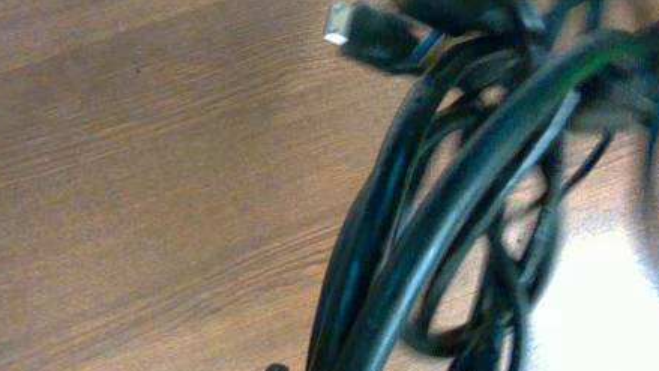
Find out if the surface at x=643, y=349 is farther than 90 cm from the camera
Reply YES or NO.

NO

What's the distance to the surface at x=224, y=370 from the camera position?

42.7 cm

depth of the surface at x=377, y=113

47.0 cm

What distance is the surface at x=135, y=2 from the camera at?

46.8 cm

how far away is the surface at x=209, y=159 from the camera in this shot

45.2 cm

